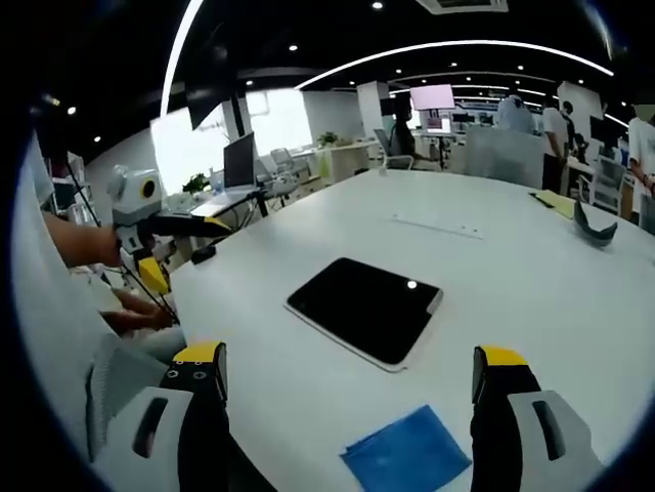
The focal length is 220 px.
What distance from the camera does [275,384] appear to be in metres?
0.235

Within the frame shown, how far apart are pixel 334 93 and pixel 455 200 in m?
6.267

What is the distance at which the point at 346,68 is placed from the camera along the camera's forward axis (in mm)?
4013

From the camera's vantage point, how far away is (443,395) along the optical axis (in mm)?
183

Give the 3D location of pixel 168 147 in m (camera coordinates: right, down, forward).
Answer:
(-3.419, -2.063, 2.886)

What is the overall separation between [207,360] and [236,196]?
2.891ft

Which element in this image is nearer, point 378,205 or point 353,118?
point 378,205

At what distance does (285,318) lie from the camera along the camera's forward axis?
13.45 inches

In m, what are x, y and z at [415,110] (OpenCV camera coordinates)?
(1.078, -2.037, 2.511)

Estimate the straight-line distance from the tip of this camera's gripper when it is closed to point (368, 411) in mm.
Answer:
138

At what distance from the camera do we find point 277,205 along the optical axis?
3390 mm

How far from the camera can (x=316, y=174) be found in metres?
4.540

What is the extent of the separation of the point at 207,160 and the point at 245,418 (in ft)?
15.512

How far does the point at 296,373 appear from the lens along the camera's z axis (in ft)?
0.813

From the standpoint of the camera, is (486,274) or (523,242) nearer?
(486,274)

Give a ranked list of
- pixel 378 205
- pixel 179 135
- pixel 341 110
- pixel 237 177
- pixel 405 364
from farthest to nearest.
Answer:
pixel 341 110, pixel 179 135, pixel 237 177, pixel 378 205, pixel 405 364

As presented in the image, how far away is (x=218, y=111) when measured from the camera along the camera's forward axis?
336.9 centimetres

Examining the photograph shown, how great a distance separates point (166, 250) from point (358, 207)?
2179 mm

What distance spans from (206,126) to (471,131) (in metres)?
4.695

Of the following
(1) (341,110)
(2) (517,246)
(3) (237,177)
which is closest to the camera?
(2) (517,246)

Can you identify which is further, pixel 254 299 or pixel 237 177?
pixel 237 177

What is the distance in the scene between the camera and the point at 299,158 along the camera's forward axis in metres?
4.384

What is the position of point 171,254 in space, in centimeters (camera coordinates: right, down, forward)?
(-181.9, 4.0, 180.2)

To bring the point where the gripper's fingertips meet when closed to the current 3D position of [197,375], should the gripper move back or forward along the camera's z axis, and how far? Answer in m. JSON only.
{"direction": "back", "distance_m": 0.060}

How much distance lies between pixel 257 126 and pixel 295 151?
113.6 cm

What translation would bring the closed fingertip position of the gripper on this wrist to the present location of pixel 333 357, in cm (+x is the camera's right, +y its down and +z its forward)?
(-2.1, 8.6, 13.6)

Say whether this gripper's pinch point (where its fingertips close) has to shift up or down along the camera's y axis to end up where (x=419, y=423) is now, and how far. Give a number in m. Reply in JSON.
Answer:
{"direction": "down", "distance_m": 0.117}
